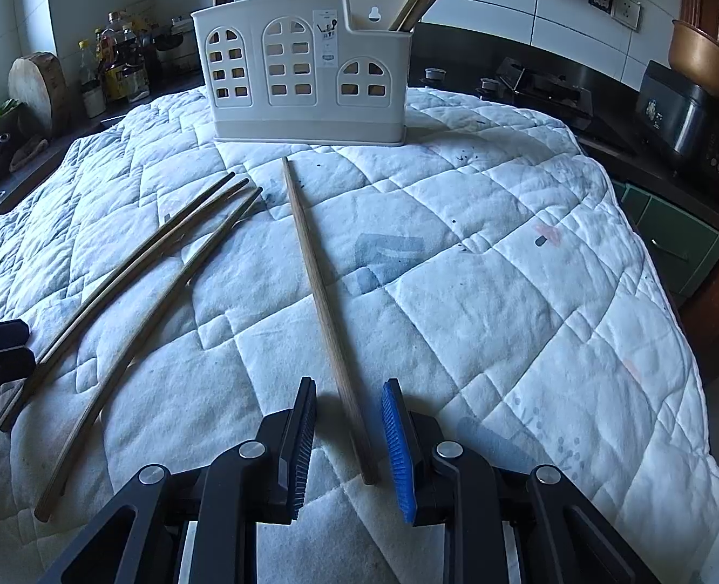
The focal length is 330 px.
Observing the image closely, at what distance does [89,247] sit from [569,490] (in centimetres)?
29.3

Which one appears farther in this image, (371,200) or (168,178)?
(168,178)

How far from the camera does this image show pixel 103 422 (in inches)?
4.24

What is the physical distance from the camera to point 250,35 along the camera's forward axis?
0.673 feet

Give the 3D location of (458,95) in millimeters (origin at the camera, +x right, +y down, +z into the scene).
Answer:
(147, -290, 414)

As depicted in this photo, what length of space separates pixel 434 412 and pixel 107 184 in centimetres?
34.8

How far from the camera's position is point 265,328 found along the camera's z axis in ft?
0.48

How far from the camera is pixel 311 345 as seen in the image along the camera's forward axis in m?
0.14

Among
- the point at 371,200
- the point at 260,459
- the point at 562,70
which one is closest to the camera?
the point at 260,459

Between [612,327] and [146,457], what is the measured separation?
242mm

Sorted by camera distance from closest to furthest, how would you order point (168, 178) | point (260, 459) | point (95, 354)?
1. point (260, 459)
2. point (95, 354)
3. point (168, 178)

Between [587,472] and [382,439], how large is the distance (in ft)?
0.30

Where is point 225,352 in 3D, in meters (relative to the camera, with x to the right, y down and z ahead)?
(-0.060, 0.027, 0.139)

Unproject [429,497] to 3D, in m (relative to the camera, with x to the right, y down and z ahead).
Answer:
(0.016, 0.046, 0.063)

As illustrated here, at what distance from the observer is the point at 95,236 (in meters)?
0.20

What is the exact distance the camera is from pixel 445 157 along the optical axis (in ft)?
0.88

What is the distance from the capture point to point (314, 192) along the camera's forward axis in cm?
22.3

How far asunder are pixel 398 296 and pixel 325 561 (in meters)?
0.12

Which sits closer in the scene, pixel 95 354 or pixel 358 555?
pixel 358 555

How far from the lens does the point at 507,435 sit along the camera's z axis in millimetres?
116

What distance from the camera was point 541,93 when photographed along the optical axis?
21.91 inches

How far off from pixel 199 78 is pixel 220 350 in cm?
86.8

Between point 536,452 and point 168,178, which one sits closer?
point 536,452
